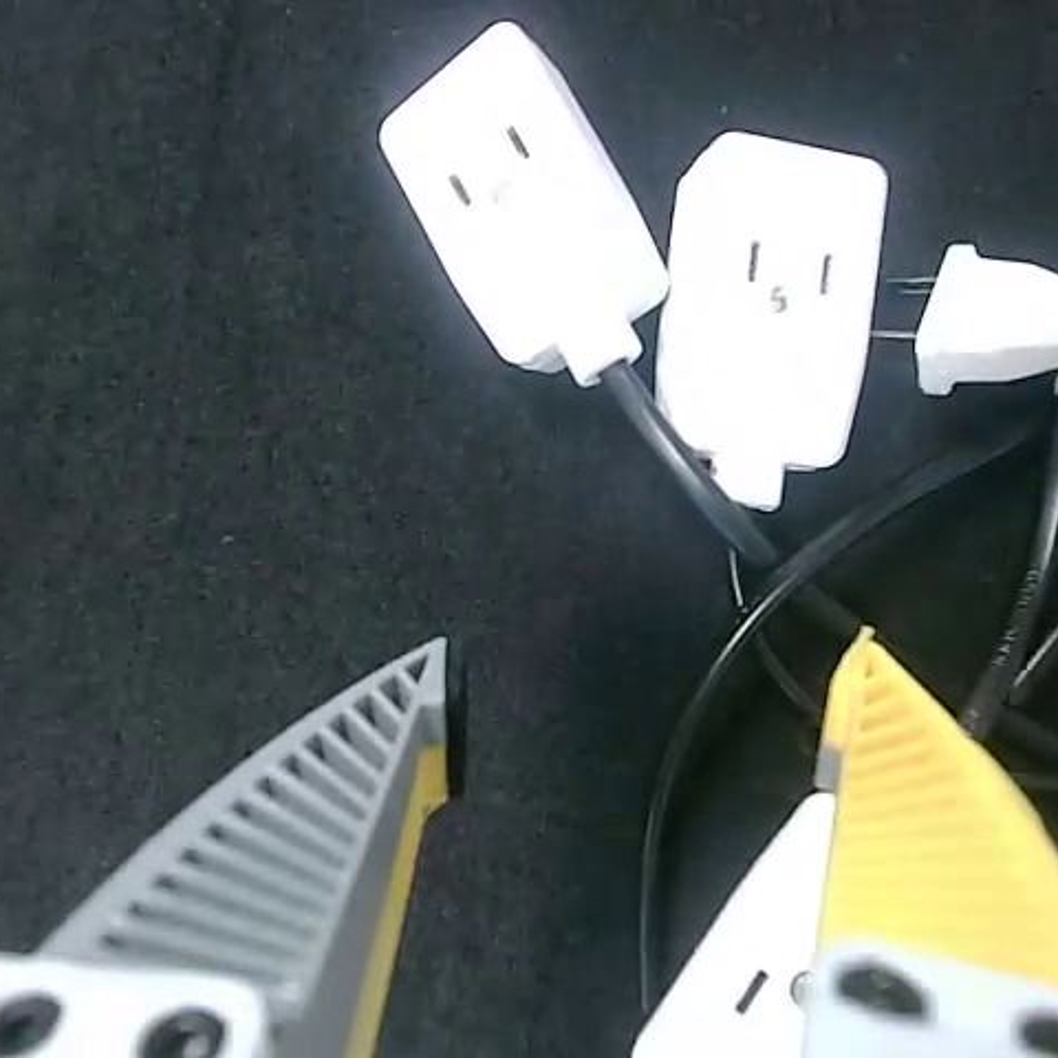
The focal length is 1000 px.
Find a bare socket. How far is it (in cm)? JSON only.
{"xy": [516, 197], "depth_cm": 15.7}
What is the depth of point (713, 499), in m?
0.153
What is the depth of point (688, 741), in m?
0.161
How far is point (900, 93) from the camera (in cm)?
18.2
